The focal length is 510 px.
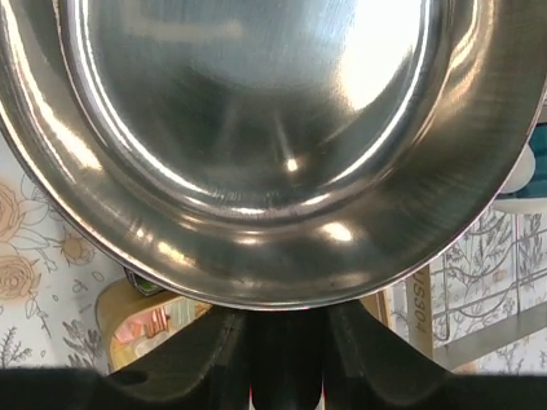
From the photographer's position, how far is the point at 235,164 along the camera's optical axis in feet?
0.38

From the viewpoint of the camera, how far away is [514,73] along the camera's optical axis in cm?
11.9

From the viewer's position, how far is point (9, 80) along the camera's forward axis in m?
0.10

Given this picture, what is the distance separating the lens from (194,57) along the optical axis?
0.373ft

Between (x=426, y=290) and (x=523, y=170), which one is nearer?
(x=523, y=170)

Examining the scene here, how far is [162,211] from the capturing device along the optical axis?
0.11 meters

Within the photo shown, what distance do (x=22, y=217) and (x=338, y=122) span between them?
239mm

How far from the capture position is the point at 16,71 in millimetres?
98

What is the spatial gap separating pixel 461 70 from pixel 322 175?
44 millimetres

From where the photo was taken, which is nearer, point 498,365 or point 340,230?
point 340,230

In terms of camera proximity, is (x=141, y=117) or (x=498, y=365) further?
(x=498, y=365)

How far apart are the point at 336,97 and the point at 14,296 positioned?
10.17 inches

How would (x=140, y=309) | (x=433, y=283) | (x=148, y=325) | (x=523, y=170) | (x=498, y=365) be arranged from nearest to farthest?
(x=140, y=309) < (x=523, y=170) < (x=148, y=325) < (x=433, y=283) < (x=498, y=365)

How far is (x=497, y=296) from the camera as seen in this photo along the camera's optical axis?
0.49 meters

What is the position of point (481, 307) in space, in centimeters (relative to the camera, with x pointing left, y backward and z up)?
(-20.0, -47.8, -9.8)

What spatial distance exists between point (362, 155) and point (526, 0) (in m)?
0.05

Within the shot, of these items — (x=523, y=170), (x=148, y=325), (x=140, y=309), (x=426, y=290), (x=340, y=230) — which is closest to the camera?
(x=340, y=230)

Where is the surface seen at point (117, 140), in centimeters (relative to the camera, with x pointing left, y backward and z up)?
(3.3, -11.0, 1.4)

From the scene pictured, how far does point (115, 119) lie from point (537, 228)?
0.49m

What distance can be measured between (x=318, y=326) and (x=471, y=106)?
0.218 ft

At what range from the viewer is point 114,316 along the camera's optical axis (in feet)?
0.92

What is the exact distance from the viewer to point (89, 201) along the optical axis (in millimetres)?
104

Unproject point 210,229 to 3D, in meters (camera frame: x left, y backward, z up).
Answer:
(0.014, -0.112, -0.005)
